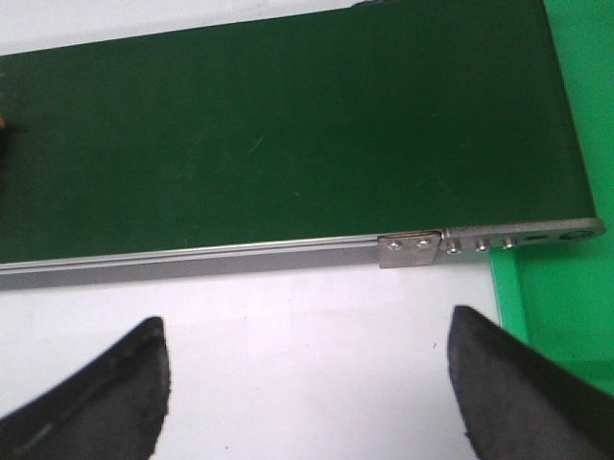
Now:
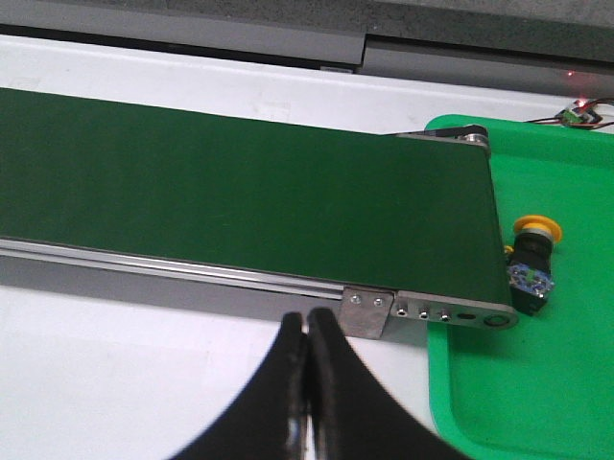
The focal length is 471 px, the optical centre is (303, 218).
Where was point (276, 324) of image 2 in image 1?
[309, 271]
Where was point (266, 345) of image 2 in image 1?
[304, 299]
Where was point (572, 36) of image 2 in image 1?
out of view
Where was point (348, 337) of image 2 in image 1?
[395, 269]
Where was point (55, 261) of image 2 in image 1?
[49, 271]
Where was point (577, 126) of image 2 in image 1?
out of view
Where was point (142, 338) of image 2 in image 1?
[174, 318]
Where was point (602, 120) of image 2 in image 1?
out of view
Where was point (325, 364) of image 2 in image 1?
on the gripper
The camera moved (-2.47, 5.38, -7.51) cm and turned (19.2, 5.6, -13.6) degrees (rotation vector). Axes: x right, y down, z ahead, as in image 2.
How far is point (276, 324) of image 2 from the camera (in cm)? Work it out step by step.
Match in image 1: (309, 271)
Lens distortion: small
Corrected for the turn = (309, 271) rotated by (-19.2, -5.6, 13.6) degrees = (227, 437)
Parallax in y = 437 - 324 = 113 px
Pixels from centre = 437 - 218 = 219 px
Depth = (focal length * move down - pixels from centre * move ahead) / parallax = (471 * 5.38 - 219 * (-7.51)) / 113 = (2533.98 - (-1644.69)) / 113 = 4178.67 / 113 = 37.0 cm
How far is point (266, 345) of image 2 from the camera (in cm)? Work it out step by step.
Match in image 1: (304, 299)
Lens distortion: small
Corrected for the turn = (304, 299) rotated by (-19.2, -5.6, 13.6) degrees = (213, 470)
Parallax in y = 470 - 345 = 125 px
Pixels from centre = 470 - 218 = 252 px
Depth = (focal length * move down - pixels from centre * move ahead) / parallax = (471 * 5.38 - 252 * (-7.51)) / 125 = (2533.98 - (-1892.52)) / 125 = 4426.5 / 125 = 35.4 cm
